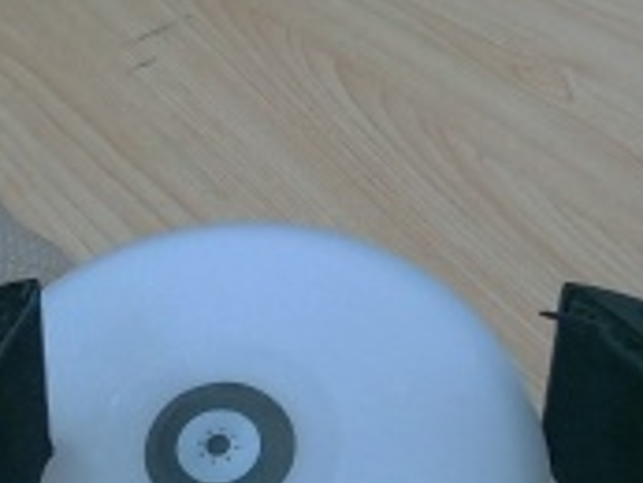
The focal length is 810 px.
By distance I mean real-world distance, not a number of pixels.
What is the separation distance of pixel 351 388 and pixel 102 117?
0.934ft

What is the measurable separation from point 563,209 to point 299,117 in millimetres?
112

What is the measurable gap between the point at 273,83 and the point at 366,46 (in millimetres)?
48

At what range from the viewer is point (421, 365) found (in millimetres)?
93

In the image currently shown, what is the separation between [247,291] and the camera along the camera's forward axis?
10.1 centimetres

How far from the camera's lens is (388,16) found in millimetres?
391

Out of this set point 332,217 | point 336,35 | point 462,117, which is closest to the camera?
point 332,217

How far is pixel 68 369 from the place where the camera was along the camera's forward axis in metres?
0.094

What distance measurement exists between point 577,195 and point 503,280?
0.050 meters

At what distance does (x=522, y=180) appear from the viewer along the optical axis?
309 millimetres

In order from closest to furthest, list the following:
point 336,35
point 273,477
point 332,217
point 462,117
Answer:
point 273,477 < point 332,217 < point 462,117 < point 336,35

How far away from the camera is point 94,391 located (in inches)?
3.62

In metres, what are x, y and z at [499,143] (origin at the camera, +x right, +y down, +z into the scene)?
(0.068, -0.038, 0.324)

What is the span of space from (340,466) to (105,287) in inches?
1.51

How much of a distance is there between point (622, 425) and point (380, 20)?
0.327 meters

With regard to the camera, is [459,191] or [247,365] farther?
[459,191]

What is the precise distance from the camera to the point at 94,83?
366 mm

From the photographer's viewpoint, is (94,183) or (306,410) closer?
(306,410)

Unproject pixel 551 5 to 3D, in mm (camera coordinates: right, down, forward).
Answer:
(104, -107, 389)

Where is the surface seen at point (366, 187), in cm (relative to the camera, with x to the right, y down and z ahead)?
(1.6, -2.0, 31.0)

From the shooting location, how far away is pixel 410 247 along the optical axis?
287 mm

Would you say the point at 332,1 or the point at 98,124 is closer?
the point at 98,124

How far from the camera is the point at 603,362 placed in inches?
3.40
